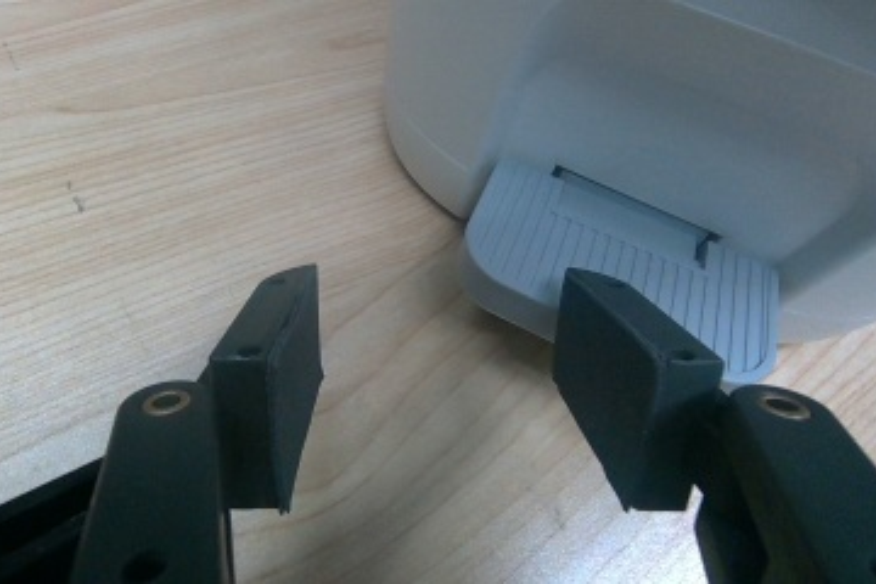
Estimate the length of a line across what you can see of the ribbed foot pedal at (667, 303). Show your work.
Real span ≈ 6.8 cm
Opposite edges: (470, 217), (775, 351)
Apparent span = √((775 − 470)² + (351 − 217)²) = 333 px
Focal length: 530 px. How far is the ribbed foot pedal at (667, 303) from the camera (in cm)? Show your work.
Depth = focal length × real span / apparent span = 530 × 6.8 / 333 = 10.8 cm
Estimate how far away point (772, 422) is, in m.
0.06
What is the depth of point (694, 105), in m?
0.10
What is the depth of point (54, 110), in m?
0.16
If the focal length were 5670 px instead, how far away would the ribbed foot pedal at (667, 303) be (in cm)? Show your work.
Depth = focal length × real span / apparent span = 5670 × 6.8 / 333 = 115.8 cm
